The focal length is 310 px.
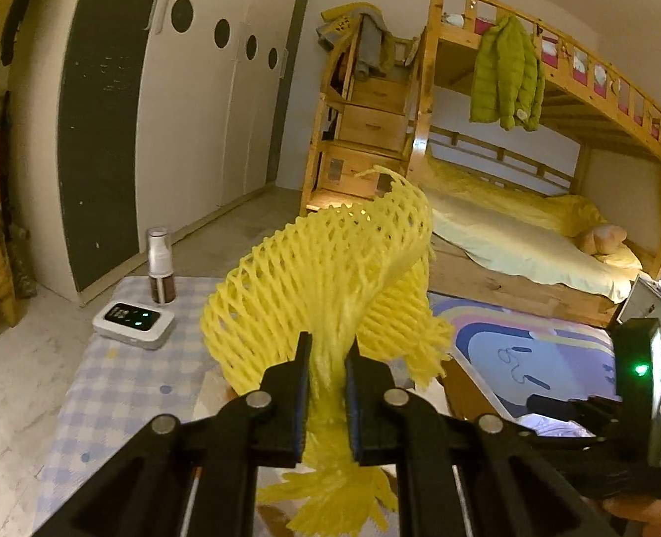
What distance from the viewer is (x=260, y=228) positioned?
178.7 cm

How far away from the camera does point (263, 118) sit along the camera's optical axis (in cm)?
204.5

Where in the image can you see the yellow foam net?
(326,280)

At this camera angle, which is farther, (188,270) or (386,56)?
(386,56)

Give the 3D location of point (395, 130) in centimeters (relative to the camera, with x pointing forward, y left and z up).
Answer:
(178.3, -41.6, 88.2)

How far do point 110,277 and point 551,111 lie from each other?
293.7 cm

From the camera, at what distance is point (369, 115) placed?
176.8 centimetres

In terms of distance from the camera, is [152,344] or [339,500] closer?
[339,500]

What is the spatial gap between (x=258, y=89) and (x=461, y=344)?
1.956 metres

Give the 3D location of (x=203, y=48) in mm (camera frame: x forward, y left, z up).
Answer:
(1074, 596, 1045)

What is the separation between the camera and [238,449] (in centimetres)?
5.8

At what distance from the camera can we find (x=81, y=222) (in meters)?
0.766

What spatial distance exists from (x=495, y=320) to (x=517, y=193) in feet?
5.207

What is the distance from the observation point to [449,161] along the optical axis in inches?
95.25

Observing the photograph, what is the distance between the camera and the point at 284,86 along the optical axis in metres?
2.226

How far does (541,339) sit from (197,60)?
2.069m

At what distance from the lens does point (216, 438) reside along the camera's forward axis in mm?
60

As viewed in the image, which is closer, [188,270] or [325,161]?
[188,270]
